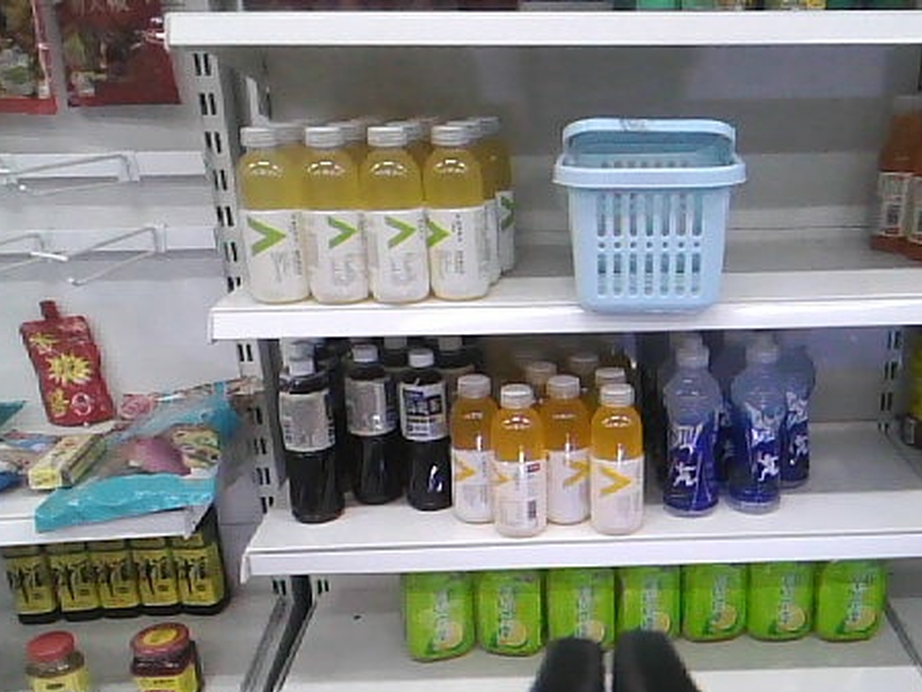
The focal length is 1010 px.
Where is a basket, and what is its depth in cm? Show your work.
Position in the image: (649, 216)
Edge pixels: (649, 120), (649, 311)
Apparent size = 311 - 120 = 191 px
Real size ≈ 19.6 cm
Distance from the camera = focal length * real size / apparent size = 1010 * 19.6 / 191 = 103.6 cm
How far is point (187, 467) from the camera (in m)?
1.222
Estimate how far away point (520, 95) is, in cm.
137.8
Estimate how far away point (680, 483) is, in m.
1.289
